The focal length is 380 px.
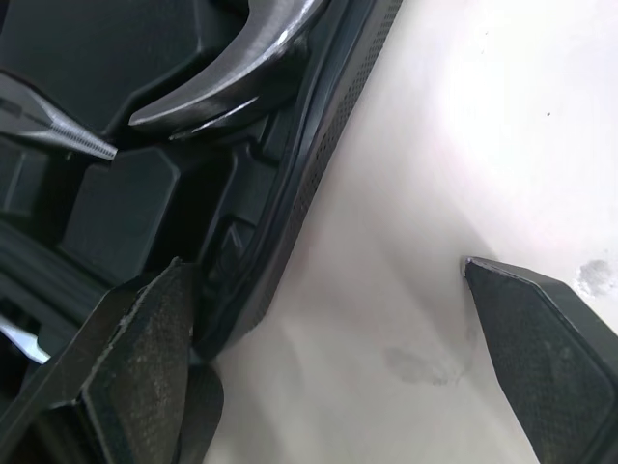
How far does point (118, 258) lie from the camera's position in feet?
0.31

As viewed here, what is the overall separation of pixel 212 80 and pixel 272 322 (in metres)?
0.07

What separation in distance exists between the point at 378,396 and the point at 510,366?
1.45 inches

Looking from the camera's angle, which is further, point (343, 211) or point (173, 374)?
point (343, 211)

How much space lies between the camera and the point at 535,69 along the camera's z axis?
0.296 feet

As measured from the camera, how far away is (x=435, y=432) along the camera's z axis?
3.83 inches

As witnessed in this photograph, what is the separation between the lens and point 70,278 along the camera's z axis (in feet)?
0.33

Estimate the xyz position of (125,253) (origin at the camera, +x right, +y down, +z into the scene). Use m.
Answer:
(-0.045, 0.005, 0.093)

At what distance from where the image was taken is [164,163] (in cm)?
8.7

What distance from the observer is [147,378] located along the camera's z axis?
64 millimetres

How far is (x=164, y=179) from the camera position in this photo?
0.09 m

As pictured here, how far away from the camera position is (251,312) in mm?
102

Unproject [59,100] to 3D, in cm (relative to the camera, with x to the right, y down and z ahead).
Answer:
(-6.6, -3.5, 10.0)

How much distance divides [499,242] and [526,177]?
1.7 cm

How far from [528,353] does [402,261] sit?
1.44 inches

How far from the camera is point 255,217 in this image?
0.316 feet

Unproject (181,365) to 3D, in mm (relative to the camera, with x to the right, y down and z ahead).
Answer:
(-27, 28, 80)

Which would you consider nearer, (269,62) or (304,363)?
(269,62)

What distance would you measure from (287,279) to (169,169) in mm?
44

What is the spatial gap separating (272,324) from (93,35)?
8.9 centimetres
